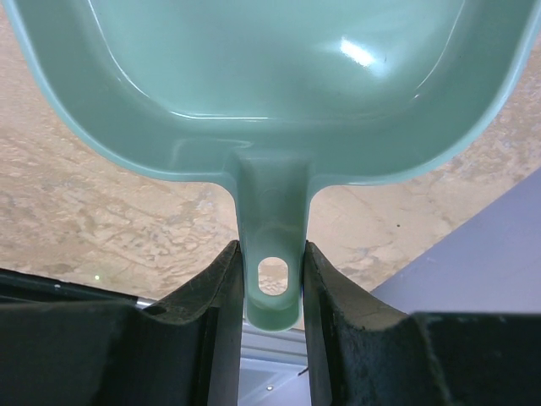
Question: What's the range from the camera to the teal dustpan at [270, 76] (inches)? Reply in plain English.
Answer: The range from the camera to the teal dustpan at [270, 76] is 5.0 inches.

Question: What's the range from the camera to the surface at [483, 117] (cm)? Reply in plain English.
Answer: The distance between the lens and the surface at [483, 117] is 9.6 centimetres.

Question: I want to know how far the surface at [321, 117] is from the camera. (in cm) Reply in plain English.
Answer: Along the camera's viewing axis, the surface at [321, 117] is 12.9 centimetres out.

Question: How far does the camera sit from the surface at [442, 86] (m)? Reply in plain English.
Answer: The depth of the surface at [442, 86] is 0.115 metres.

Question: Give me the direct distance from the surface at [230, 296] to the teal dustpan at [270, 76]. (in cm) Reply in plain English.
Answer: Between the surface at [230, 296] and the teal dustpan at [270, 76], the distance is 8.3 centimetres.

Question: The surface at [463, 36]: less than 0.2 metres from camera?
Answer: yep

